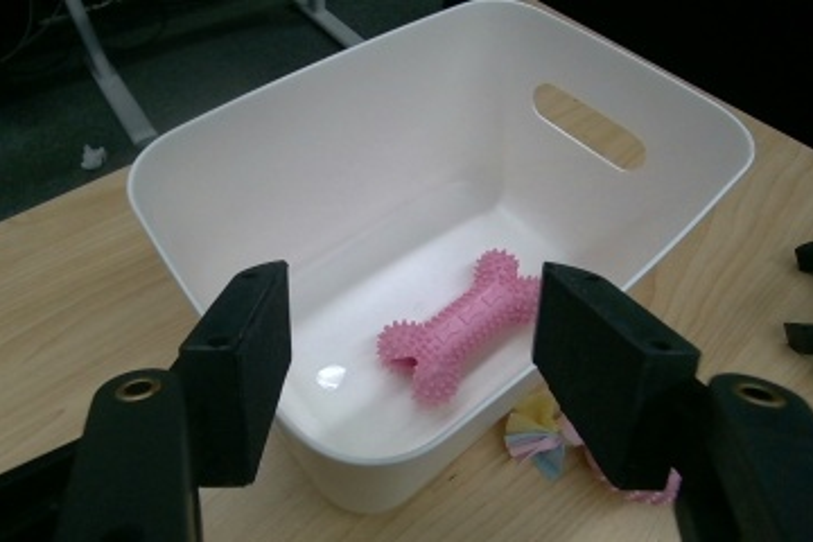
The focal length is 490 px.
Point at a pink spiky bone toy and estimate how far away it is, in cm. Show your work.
Pixel: (464, 326)
Endpoints: (403, 377), (518, 268)
Size in pixels = sqrt((518 - 403)^2 + (377 - 268)^2) = 158 px
Real size: about 10.3 cm
Distance from the camera = focal length * real size / size in pixels = 490 * 10.3 / 158 = 31.9 cm
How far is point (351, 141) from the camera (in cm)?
31.0
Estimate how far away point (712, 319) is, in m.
0.34
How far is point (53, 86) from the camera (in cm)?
151.0
